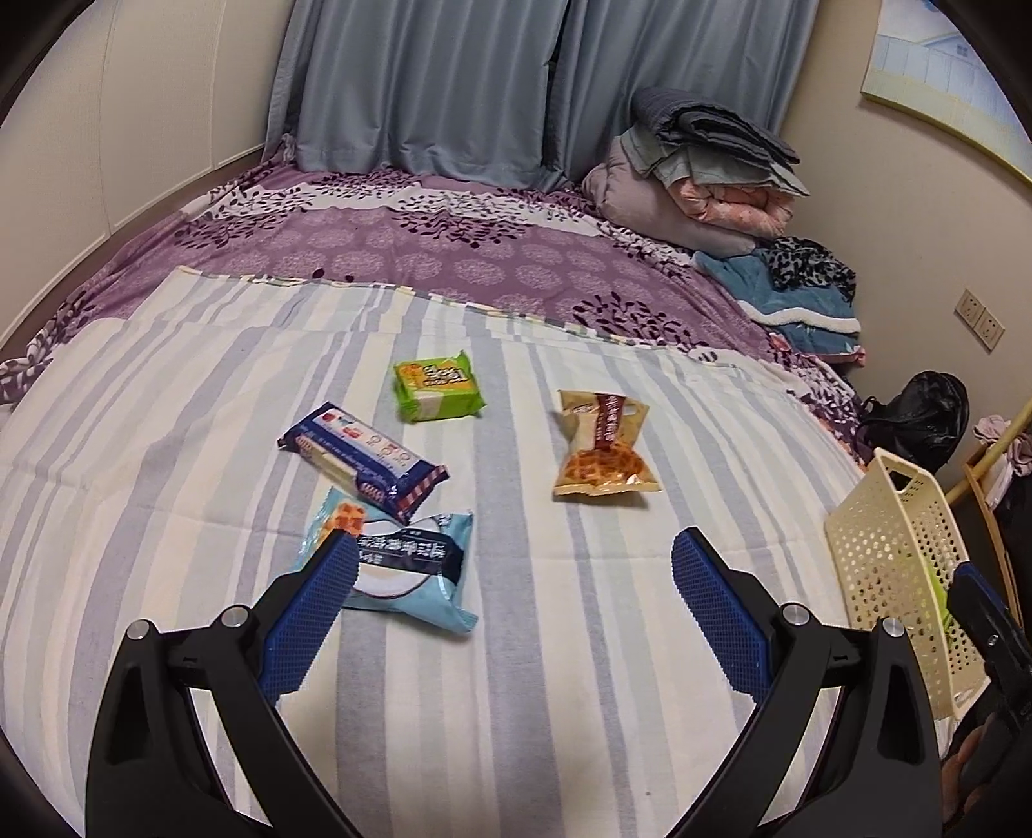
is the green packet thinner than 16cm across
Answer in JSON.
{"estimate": true}

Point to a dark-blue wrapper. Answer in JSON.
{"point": [362, 461]}

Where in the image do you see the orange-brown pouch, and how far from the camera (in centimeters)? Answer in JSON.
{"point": [600, 445], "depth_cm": 29.3}

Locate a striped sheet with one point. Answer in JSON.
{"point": [568, 697]}

